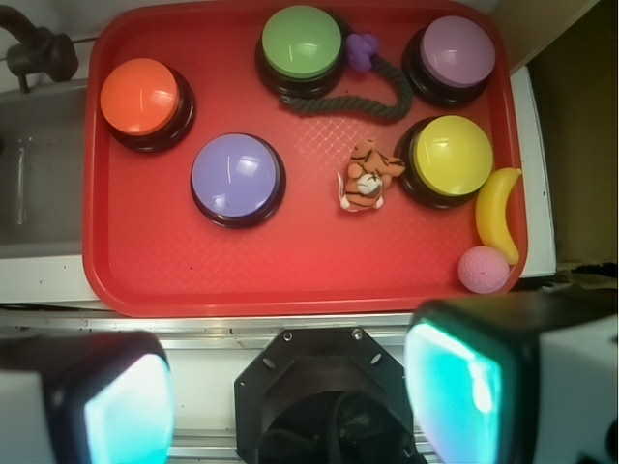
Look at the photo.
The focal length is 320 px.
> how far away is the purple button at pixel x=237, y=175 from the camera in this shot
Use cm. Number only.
26.1
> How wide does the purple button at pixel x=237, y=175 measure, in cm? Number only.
7.9
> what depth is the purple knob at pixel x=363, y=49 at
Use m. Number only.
0.283
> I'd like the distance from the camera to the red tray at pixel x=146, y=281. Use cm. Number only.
28.4
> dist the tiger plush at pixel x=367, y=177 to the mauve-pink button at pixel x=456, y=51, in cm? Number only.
14.9
